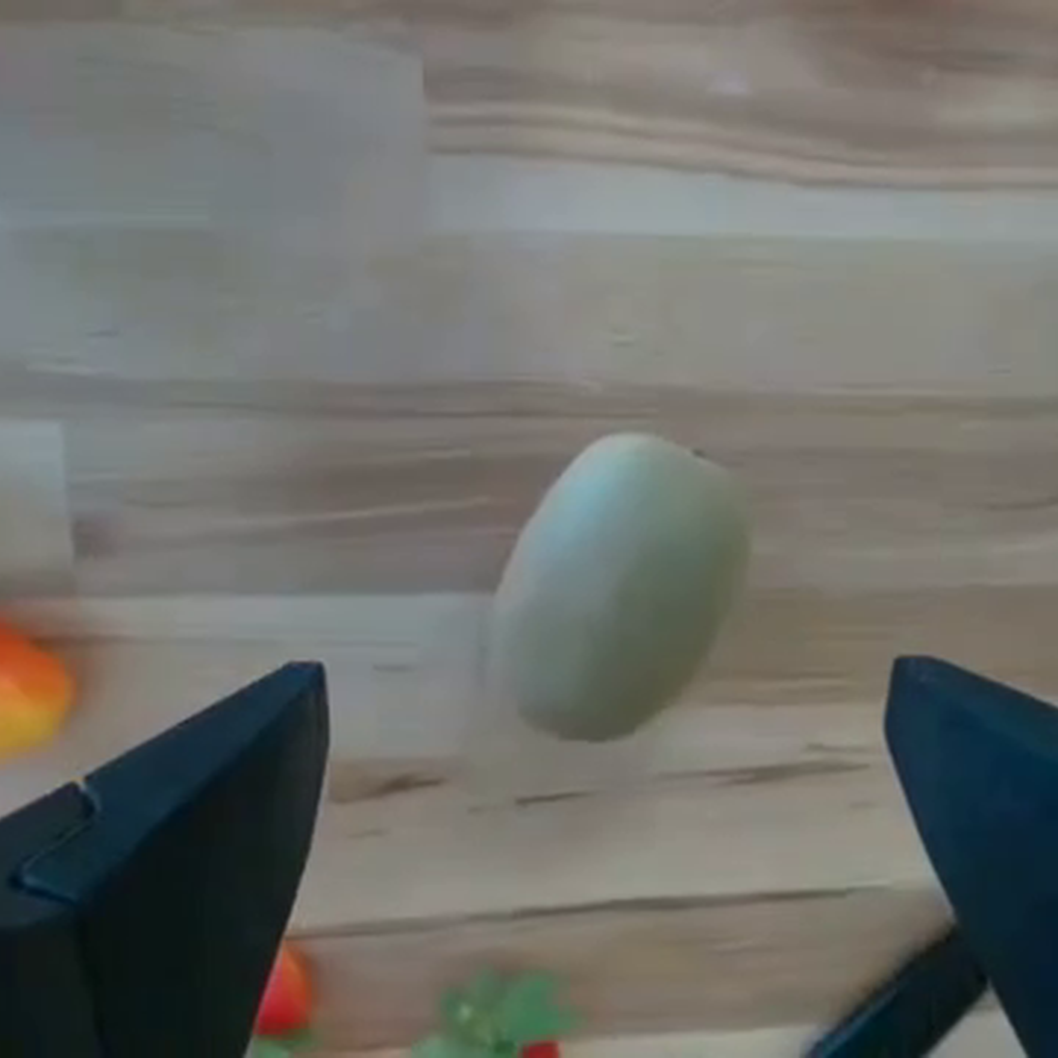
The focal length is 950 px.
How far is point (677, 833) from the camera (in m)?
0.26
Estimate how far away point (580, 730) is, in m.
0.21
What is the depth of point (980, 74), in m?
0.23
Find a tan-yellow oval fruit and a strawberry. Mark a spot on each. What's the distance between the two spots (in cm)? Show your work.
Tan-yellow oval fruit: pixel (624, 571), depth ≈ 20.3 cm
Strawberry: pixel (286, 1012), depth ≈ 24.8 cm
Difference across the image ≈ 14.5 cm
Depth difference = 24.8 − 20.3 = 4.5 cm
Straight-line distance = √(difference across the image² + depth difference²) = √(14.5² + 4.5²) = 15.2 cm
